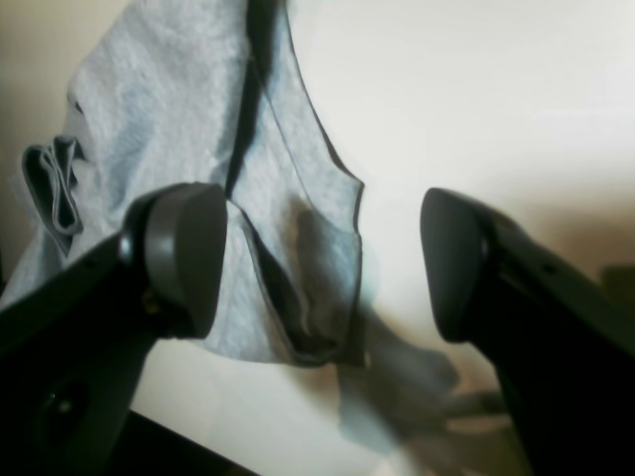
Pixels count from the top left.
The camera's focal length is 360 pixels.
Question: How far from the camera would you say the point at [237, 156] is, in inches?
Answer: 6.7 inches

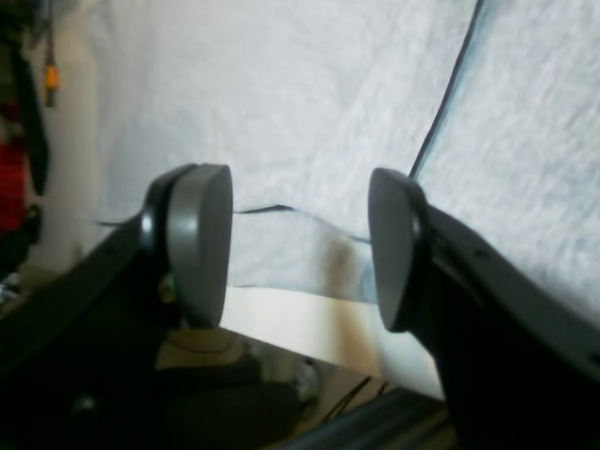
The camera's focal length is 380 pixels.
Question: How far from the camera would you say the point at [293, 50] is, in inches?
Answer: 9.7 inches

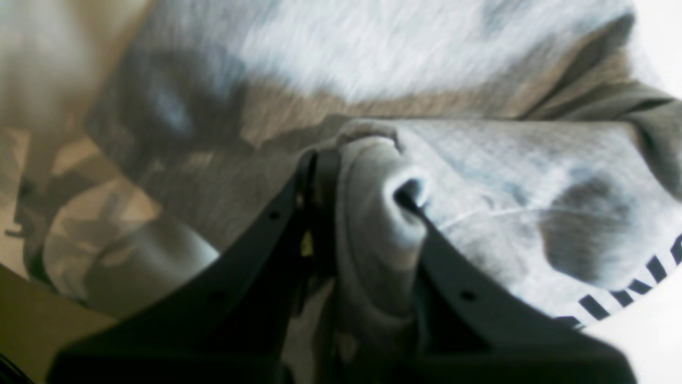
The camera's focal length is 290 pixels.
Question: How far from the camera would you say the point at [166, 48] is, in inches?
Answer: 4.9 inches

